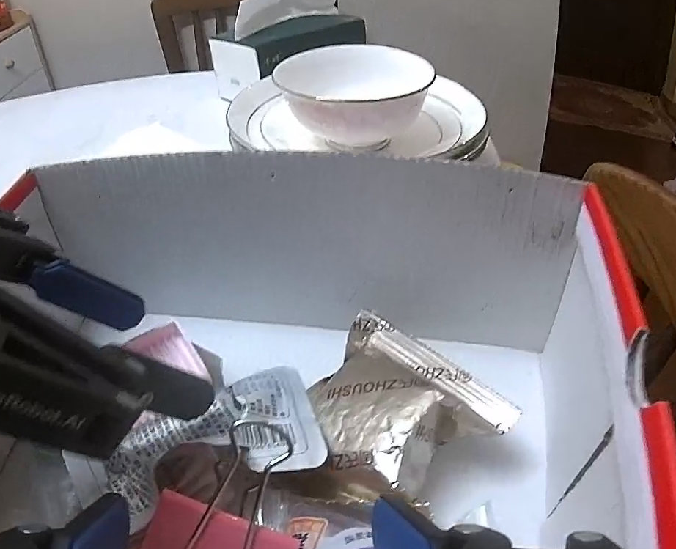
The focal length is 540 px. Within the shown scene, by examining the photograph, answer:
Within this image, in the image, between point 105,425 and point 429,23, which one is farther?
point 429,23

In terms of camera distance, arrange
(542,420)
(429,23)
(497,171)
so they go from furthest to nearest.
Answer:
(429,23) > (542,420) > (497,171)

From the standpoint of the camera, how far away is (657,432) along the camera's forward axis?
0.131m

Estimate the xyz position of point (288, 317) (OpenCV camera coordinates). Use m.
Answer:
(-0.027, 0.023, 0.302)

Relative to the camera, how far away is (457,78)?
4.132 ft

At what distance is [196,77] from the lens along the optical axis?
2.119 feet

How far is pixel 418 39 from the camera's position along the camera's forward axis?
1.211 metres

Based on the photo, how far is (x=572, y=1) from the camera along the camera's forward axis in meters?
2.341

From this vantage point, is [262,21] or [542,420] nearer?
[542,420]

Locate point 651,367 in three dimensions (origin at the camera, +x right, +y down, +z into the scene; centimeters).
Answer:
(26.8, 6.4, 40.4)

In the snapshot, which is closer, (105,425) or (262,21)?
(105,425)

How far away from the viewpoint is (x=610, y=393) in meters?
0.169

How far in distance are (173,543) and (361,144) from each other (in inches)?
11.59

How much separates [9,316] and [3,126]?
64.0 cm

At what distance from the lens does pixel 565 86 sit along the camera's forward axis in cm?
255.7

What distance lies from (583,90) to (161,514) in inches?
115.60

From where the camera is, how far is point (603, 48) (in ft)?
8.138

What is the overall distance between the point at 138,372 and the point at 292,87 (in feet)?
0.954

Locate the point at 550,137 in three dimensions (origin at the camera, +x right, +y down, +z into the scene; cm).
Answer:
(89.8, -60.0, 214.2)

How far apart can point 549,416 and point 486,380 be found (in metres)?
0.040

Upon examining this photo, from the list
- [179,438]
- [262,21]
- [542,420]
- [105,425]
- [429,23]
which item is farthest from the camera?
[429,23]

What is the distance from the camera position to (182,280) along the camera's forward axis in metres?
0.296
